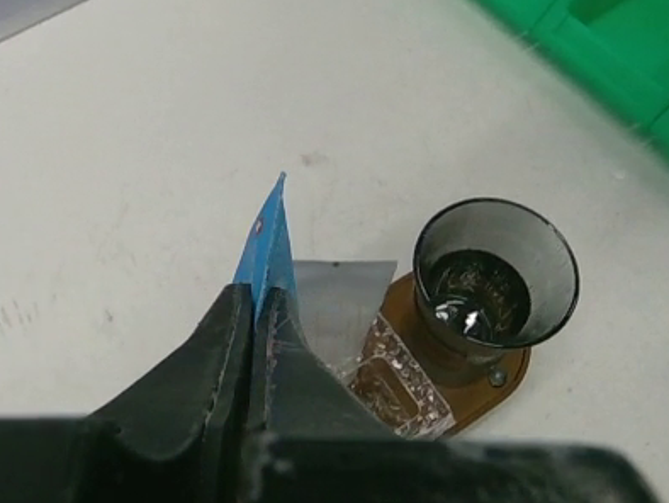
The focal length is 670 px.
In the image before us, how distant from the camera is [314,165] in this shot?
52.1 centimetres

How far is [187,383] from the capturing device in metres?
0.09

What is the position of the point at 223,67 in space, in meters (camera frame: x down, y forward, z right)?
(-0.157, 0.557, -0.095)

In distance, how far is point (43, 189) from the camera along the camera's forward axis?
0.50m

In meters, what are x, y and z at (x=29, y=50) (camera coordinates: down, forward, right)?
(-0.176, 0.554, -0.266)

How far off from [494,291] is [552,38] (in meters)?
0.26

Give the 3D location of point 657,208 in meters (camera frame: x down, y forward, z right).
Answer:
(-0.033, 0.522, 0.243)

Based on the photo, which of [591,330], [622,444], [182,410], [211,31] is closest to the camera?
[182,410]

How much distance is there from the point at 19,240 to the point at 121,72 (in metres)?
0.17

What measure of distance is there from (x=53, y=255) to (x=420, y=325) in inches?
10.91

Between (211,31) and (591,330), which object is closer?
(591,330)

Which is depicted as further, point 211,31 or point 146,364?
point 211,31

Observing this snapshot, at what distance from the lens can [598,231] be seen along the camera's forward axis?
0.51 metres

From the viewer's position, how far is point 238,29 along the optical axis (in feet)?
1.89

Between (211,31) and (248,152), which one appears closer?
(248,152)

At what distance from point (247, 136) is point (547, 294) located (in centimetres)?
27.0

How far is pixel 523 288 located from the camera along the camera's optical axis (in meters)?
0.39

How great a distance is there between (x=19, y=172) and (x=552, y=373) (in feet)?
1.38

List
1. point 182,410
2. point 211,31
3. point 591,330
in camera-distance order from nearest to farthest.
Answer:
point 182,410 → point 591,330 → point 211,31

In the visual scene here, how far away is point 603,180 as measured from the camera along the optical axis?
1.738 ft

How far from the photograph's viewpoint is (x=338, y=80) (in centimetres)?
55.7

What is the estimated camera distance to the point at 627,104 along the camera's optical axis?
0.53m

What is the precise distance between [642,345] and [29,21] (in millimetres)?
565
